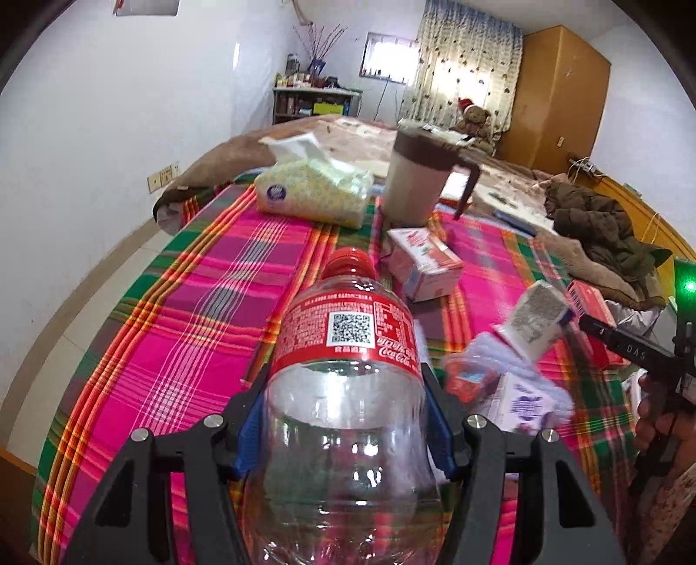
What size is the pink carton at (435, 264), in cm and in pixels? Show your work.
Real size: about 7.2 cm
Endpoints: (387, 265), (463, 264)
Size in the image = sqrt((463 - 387)^2 + (265 - 264)^2) = 76 px
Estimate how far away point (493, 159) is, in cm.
147.4
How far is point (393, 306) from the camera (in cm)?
10.8
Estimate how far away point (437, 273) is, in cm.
21.9
